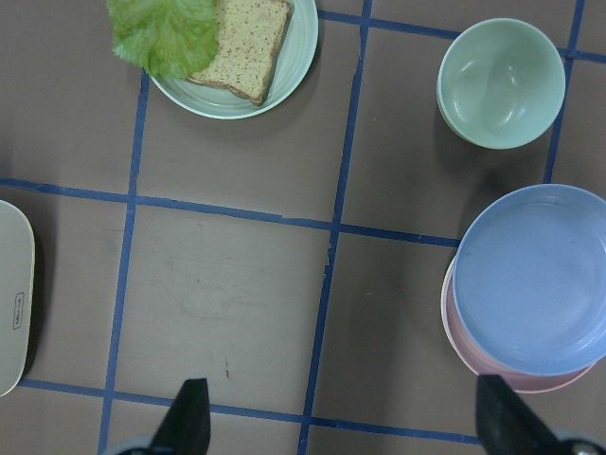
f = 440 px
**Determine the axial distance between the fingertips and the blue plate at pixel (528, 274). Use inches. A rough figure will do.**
Around 14 inches to go.

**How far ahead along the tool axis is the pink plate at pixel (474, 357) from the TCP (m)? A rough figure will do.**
I'd say 0.35 meters.

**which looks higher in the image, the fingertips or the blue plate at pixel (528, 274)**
In the image, the blue plate at pixel (528, 274) appears higher than the fingertips.

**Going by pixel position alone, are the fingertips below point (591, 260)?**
Yes.

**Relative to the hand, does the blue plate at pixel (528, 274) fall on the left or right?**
Right for the blue plate at pixel (528, 274).

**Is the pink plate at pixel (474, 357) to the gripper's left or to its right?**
My answer: right.

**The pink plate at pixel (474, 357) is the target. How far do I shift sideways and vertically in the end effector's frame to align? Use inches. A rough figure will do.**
You'd move 7 inches right and 5 inches down.

